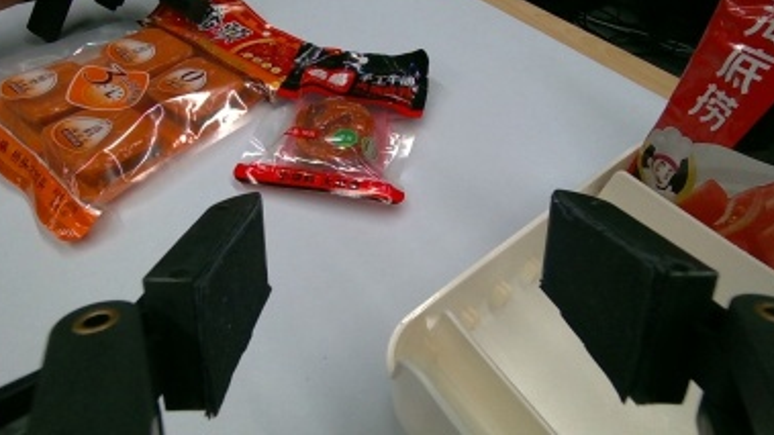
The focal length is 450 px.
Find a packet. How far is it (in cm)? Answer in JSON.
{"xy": [94, 107], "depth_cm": 31.3}
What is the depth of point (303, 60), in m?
0.376
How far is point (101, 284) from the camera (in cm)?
25.1
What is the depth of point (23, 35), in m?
0.411
